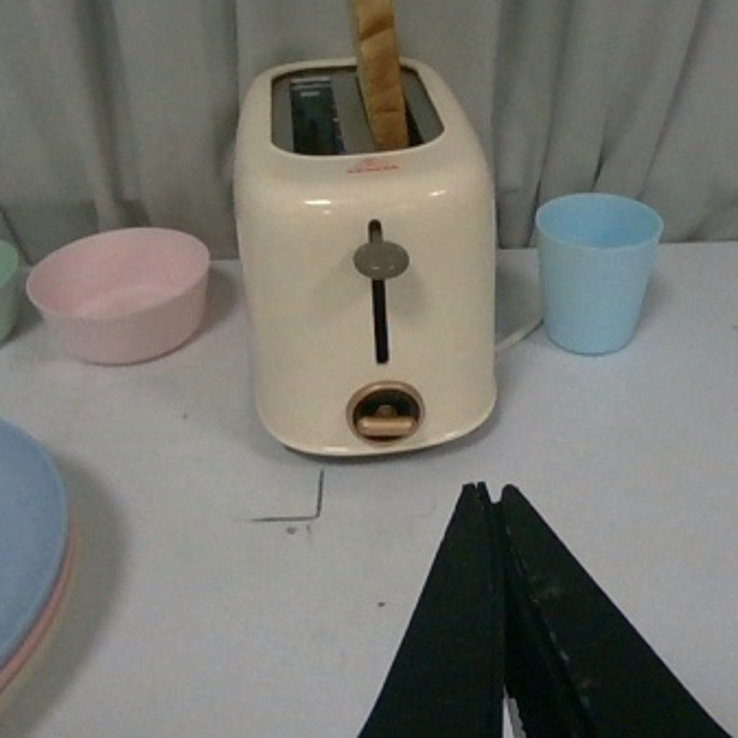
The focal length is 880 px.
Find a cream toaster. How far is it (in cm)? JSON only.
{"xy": [366, 246], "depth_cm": 37.8}
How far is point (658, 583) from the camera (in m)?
0.40
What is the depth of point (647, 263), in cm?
52.6
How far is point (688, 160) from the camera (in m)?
0.63
